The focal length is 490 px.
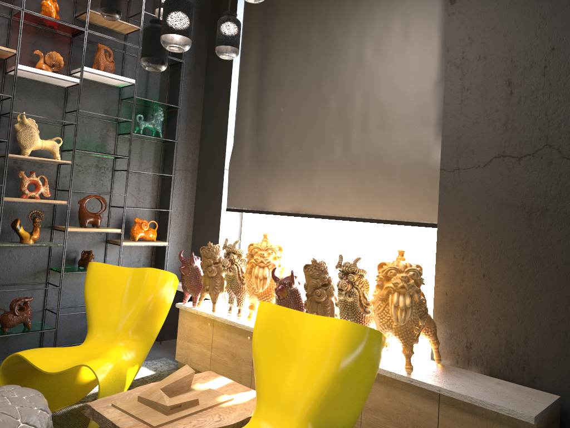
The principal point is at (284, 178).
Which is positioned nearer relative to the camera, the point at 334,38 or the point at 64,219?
the point at 334,38

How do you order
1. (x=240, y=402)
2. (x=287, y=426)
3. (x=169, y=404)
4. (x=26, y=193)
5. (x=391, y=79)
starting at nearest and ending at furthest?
(x=287, y=426) → (x=169, y=404) → (x=240, y=402) → (x=391, y=79) → (x=26, y=193)

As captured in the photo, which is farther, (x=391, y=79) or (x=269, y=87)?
(x=269, y=87)

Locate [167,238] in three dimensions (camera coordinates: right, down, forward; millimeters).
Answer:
(-1153, 592, 4821)

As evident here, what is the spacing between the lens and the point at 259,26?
4.64m

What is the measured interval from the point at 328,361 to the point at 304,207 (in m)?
2.00

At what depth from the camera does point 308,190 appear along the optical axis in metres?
4.01

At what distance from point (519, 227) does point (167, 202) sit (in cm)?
329

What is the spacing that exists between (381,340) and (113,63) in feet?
11.6

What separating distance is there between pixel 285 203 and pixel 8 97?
231 cm

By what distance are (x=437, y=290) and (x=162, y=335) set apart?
2926 mm

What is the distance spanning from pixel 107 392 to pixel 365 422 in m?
1.45

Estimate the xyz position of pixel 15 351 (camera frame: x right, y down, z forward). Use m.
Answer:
(-2.19, 1.41, 4.00)

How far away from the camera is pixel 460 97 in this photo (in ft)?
9.73

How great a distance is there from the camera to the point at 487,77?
113 inches

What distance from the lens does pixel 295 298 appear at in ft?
10.4

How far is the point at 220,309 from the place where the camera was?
3898 millimetres

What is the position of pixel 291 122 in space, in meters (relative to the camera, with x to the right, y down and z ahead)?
(0.05, -0.47, 4.21)

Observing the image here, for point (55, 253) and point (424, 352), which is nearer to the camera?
point (424, 352)

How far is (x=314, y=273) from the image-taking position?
304cm

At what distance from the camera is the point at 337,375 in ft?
6.80

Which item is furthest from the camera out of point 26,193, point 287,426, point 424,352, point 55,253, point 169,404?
point 55,253

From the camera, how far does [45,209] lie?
13.7 ft
